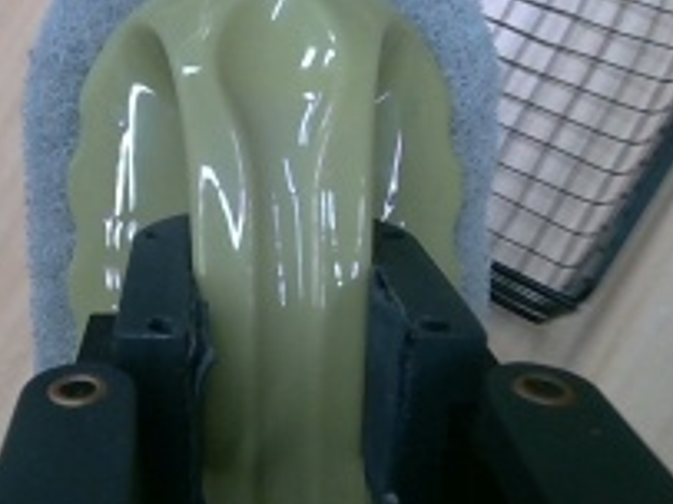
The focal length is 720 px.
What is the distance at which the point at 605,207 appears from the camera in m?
0.292

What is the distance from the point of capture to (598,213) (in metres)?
0.292

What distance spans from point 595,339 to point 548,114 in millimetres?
87

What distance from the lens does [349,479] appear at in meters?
0.090

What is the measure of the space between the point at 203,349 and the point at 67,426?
0.022 metres

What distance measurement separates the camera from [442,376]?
0.080 meters

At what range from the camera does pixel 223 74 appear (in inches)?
3.45

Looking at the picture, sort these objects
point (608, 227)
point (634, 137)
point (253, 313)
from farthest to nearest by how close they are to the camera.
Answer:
point (634, 137), point (608, 227), point (253, 313)

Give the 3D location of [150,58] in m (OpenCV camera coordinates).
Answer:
(-0.026, -0.027, 0.097)

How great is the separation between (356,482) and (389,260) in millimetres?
28

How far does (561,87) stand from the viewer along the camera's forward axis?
0.298m

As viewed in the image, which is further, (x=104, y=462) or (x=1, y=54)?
(x=1, y=54)

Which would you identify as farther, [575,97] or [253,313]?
[575,97]

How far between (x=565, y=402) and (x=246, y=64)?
52 millimetres

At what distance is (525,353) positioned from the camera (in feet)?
0.948

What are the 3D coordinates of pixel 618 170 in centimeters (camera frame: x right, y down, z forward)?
(10.3, -3.1, 29.3)

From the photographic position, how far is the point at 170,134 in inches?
3.98
